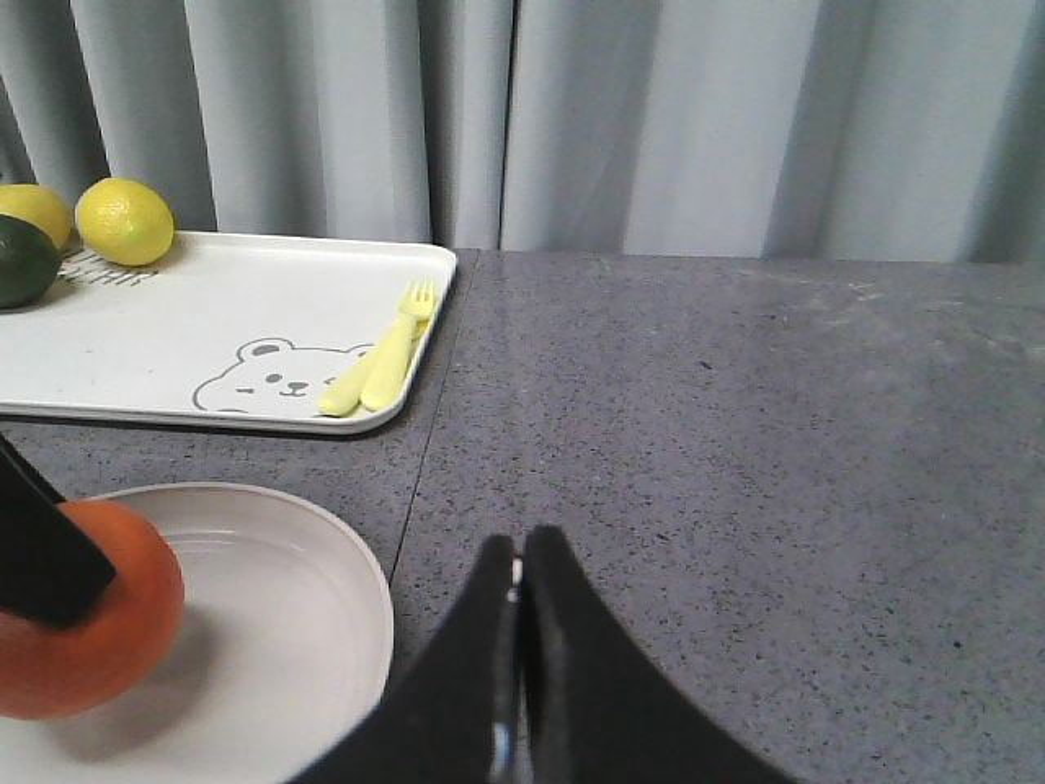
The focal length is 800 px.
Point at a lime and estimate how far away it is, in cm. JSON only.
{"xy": [30, 260], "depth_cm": 55.8}
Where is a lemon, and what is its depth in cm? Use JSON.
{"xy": [124, 221], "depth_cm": 60.2}
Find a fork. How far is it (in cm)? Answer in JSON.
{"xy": [386, 379], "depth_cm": 48.2}
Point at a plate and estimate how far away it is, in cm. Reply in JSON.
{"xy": [273, 668], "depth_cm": 31.6}
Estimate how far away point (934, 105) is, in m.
0.637
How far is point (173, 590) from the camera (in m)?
0.298
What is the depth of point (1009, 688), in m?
0.314
